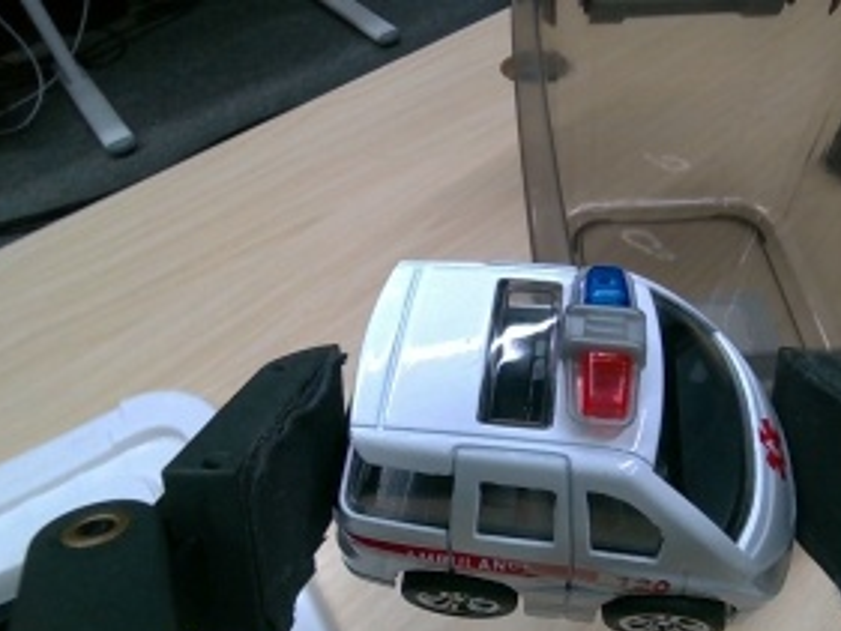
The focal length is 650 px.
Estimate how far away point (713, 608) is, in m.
0.09
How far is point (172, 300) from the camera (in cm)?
34.8
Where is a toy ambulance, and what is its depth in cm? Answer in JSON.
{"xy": [564, 450], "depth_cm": 7.6}
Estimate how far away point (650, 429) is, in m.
0.08
